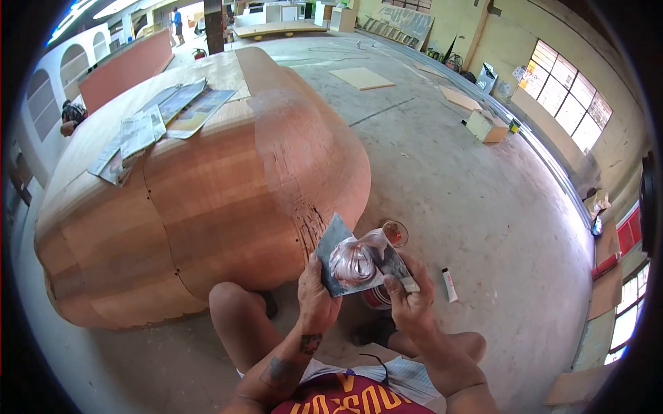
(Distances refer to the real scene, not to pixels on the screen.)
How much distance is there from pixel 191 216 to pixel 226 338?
330 millimetres

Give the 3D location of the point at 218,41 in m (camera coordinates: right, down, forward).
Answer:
(-1.163, -1.653, 1.441)

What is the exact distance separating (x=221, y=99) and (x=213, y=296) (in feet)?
1.797

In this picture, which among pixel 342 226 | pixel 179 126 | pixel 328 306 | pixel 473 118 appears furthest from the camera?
pixel 473 118

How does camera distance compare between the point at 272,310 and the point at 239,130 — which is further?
the point at 272,310

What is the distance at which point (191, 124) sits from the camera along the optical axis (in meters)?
0.447

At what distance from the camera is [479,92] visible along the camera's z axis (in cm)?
241.4

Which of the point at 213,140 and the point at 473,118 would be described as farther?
the point at 473,118

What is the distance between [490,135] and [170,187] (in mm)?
2401

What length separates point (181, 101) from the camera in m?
0.513

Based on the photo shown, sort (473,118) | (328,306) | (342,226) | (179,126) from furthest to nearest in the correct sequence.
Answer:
(473,118)
(179,126)
(342,226)
(328,306)

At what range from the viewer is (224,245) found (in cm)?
50.0

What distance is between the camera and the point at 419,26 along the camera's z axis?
9.878 ft

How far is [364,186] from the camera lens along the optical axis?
70.8cm

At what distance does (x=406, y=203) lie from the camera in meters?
1.138

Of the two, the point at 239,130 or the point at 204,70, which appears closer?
the point at 239,130

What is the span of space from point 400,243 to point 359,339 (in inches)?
19.61

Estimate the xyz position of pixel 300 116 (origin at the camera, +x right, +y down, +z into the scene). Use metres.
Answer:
(-0.090, -0.240, 0.547)

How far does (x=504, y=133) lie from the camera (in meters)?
1.745

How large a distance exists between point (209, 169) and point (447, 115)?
2.125 metres

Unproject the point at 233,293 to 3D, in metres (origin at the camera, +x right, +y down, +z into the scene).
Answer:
(-0.191, 0.173, 0.351)

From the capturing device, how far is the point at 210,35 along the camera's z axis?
1.355 metres

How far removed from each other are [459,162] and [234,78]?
61.79 inches
